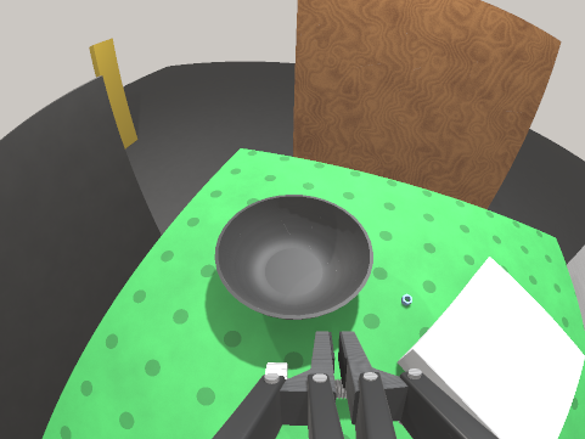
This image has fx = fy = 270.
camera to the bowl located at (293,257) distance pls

26.8 cm.

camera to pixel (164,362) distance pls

18.8 cm.

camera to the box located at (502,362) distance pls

14.6 cm.

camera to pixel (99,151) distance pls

47.8 cm.

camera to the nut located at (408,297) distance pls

23.4 cm.

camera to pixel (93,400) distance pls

15.1 cm.

